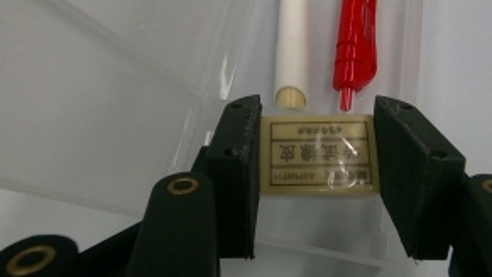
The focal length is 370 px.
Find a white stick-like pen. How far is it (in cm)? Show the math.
Position in the image: (293, 7)
Edges: (280, 2), (309, 4)
Size in the image = √((309 - 280)² + (4 - 2)²) = 29 px
Physical size ≈ 1.2 cm
Distance from the camera = focal length · physical size / size in the image = 370 · 1.2 / 29 = 15.3 cm
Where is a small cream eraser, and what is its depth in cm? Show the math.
Position in the image: (318, 166)
Edges: (320, 115), (320, 195)
Size in the image = 195 - 115 = 80 px
Physical size ≈ 2.0 cm
Distance from the camera = focal length · physical size / size in the image = 370 · 2.0 / 80 = 9.2 cm
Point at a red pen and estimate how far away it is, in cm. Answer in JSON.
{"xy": [355, 26], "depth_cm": 14.6}
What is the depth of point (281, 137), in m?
0.092
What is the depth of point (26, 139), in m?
0.151
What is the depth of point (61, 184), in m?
0.143
